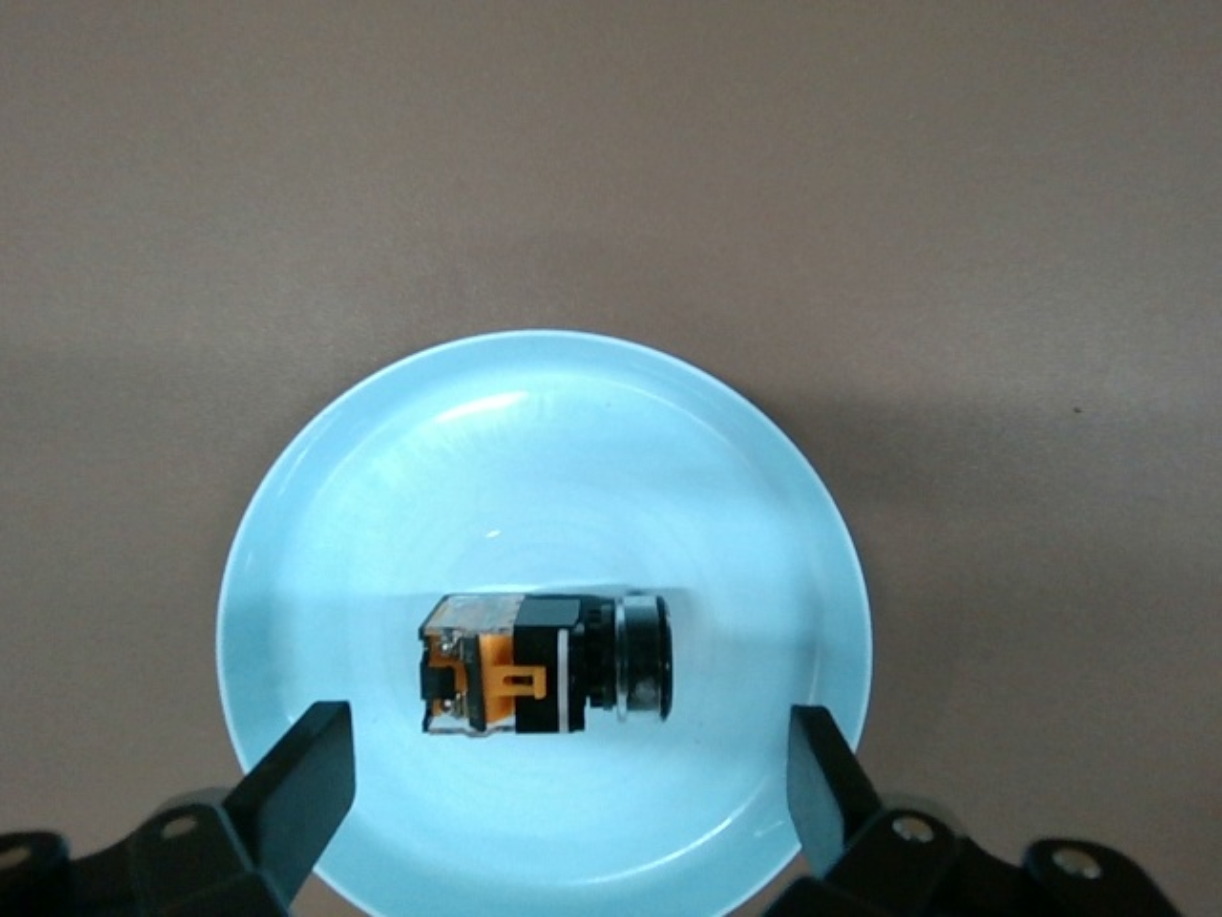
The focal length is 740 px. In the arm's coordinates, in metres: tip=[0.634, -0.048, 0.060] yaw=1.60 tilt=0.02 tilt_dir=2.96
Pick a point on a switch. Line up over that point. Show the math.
Switch: at (543, 667)
Spot straight below the gripper: (577, 697)
Error right in the image: about -0.009 m
Error up in the image: about 0.008 m
Image right, in the arm's axes = (cos(yaw), sin(yaw)) = (cos(1.60), sin(1.60)) = (-0.029, 1.000)
Image up, in the arm's axes = (-sin(yaw), cos(yaw)) = (-1.000, -0.029)
Move = error right * image right + error up * image up = -0.009 * (-0.029, 1.000) + 0.008 * (-1.000, -0.029) = (-0.008, -0.009) m
Target = tip + move = (0.634, -0.048) + (-0.008, -0.009) = (0.626, -0.057) m
Distance to move = sqrt((-0.008)^2 + (-0.009)^2) = 0.012 m
Already lined up (within 0.02 m)? 0.012 < 0.02, so yes
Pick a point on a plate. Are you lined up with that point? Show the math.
Plate: at (573, 442)
Spot straight below the gripper: (577, 697)
Error right in the image: about -0.001 m
Error up in the image: about 0.066 m
Image right, in the arm's axes = (cos(yaw), sin(yaw)) = (cos(1.60), sin(1.60)) = (-0.029, 1.000)
Image up, in the arm's axes = (-sin(yaw), cos(yaw)) = (-1.000, -0.029)
Move = error right * image right + error up * image up = -0.001 * (-0.029, 1.000) + 0.066 * (-1.000, -0.029) = (-0.066, -0.003) m
Target = tip + move = (0.634, -0.048) + (-0.066, -0.003) = (0.568, -0.051) m
Distance to move = sqrt((-0.066)^2 + (-0.003)^2) = 0.066 m
Lined up (within 0.02 m)? 0.066 >= 0.02, so no
